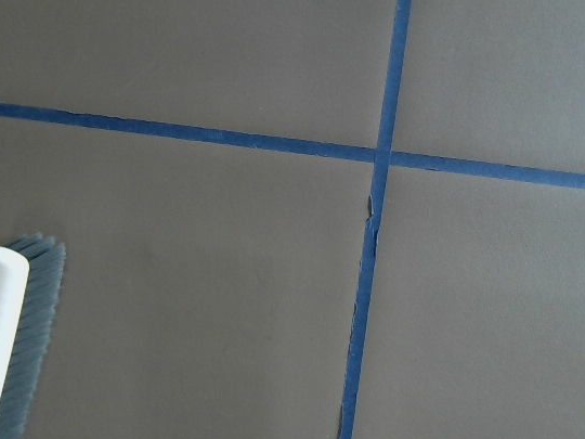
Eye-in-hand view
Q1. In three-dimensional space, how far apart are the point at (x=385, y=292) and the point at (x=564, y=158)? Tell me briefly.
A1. Estimated: 159 millimetres.

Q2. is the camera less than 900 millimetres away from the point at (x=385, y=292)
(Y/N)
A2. Y

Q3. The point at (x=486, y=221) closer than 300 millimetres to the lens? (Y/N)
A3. N

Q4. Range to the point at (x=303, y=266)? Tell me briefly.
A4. It's roughly 361 millimetres from the lens.

